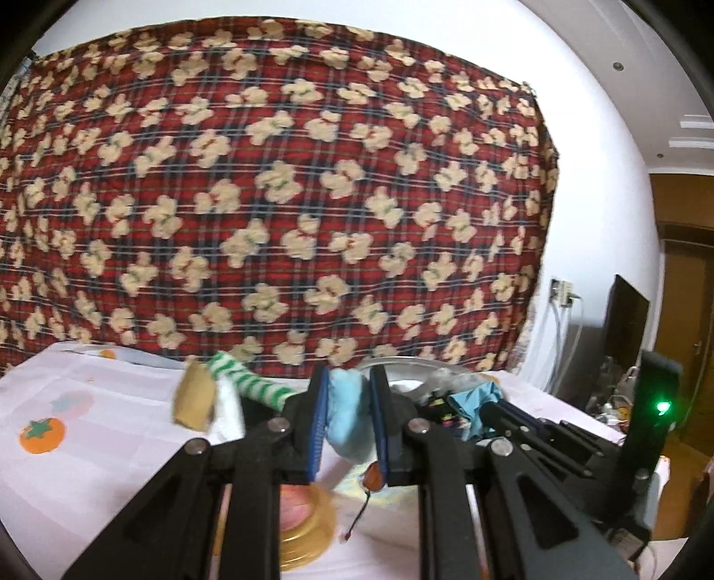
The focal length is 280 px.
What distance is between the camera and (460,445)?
0.232 ft

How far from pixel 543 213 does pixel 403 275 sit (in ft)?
1.59

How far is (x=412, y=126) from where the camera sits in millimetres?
443

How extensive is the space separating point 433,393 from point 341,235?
1.000 feet

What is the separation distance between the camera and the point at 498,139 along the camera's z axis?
52.1cm

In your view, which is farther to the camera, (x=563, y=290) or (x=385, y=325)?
(x=563, y=290)

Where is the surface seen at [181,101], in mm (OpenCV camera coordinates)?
(-313, -381, 329)

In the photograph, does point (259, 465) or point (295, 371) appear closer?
point (259, 465)

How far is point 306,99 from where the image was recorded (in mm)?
399

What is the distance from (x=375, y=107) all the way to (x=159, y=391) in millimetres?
643

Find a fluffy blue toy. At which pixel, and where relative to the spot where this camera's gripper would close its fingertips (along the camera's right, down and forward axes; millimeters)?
(346,417), offset (-1, 14, -19)

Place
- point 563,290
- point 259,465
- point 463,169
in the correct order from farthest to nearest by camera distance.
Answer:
1. point 563,290
2. point 463,169
3. point 259,465

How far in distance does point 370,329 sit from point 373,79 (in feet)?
1.77

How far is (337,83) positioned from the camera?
0.41 meters

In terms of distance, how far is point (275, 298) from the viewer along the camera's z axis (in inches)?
18.20

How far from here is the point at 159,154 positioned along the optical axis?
331 millimetres

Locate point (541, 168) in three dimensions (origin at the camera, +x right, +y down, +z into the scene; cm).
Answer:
(55.7, -39.7, 57.4)

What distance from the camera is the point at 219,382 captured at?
0.30 metres
